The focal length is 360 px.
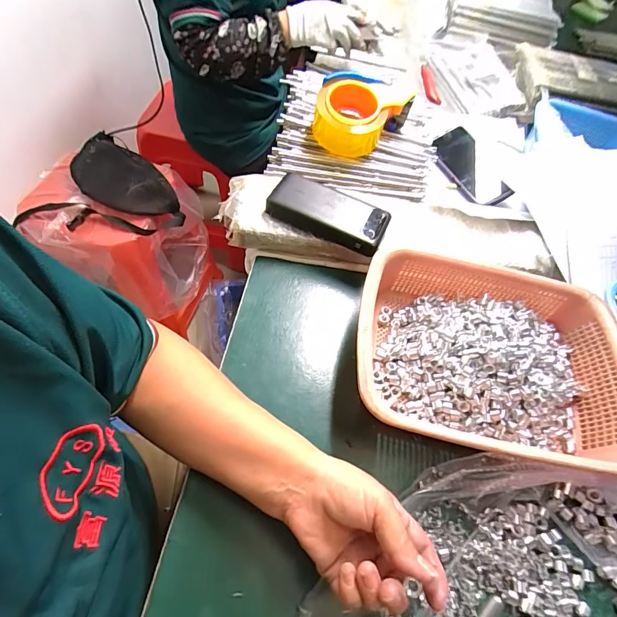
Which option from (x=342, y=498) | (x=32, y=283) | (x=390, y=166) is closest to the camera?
(x=32, y=283)

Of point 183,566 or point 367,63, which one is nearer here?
point 183,566

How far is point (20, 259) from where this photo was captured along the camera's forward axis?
201 mm

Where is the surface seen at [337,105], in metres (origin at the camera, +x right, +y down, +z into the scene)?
(0.044, -0.305, 0.547)

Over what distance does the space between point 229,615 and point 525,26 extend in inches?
46.88

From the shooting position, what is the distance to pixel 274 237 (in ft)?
1.529

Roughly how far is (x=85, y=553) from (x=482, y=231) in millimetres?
551

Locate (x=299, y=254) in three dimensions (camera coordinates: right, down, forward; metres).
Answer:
(-0.012, -0.073, 0.491)

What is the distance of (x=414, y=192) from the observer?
540 mm

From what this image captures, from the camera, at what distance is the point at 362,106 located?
554 millimetres

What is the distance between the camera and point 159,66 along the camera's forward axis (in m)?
0.788

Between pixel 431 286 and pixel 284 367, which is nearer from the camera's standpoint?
pixel 284 367

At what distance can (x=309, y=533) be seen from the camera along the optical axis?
0.280 meters

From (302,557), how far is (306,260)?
0.334m

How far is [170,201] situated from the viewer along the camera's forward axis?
2.701 ft

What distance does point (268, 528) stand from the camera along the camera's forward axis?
1.092 feet

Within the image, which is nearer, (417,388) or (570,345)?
(417,388)

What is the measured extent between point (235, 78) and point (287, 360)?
0.635 m

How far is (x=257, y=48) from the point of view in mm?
679

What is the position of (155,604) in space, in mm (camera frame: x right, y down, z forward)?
(-122, 235, 290)

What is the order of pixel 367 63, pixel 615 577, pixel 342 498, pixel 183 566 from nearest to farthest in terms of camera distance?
1. pixel 342 498
2. pixel 183 566
3. pixel 615 577
4. pixel 367 63

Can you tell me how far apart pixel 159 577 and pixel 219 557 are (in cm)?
4.8

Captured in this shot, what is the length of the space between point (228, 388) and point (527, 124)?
75.6 centimetres
